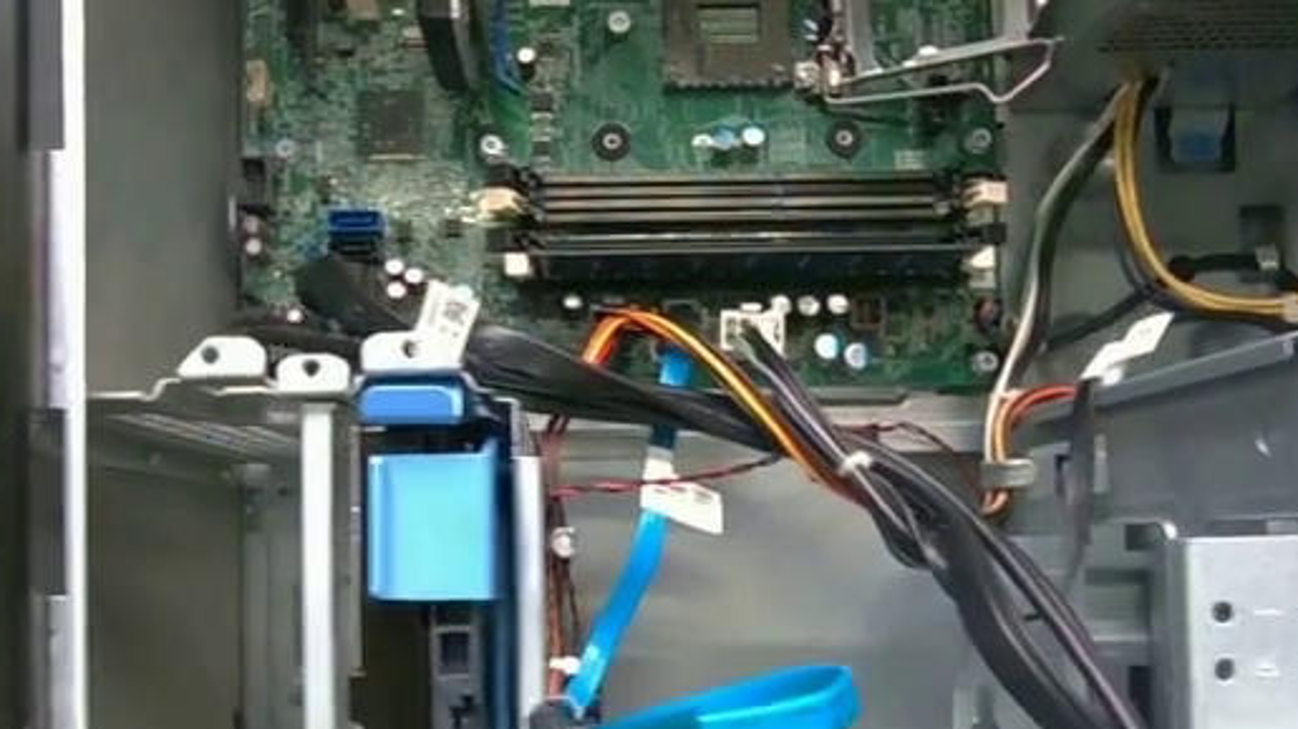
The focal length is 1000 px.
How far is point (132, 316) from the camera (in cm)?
23.1
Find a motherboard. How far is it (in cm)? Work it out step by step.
Position in the image: (555, 107)
Edges: (245, 146), (999, 146)
Size in the image = 999 - 245 = 754 px
Physical size ≈ 24.3 cm
Depth = focal length · physical size / size in the image = 1000 · 24.3 / 754 = 32.2 cm
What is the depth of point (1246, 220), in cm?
32.9
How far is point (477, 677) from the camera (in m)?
0.184
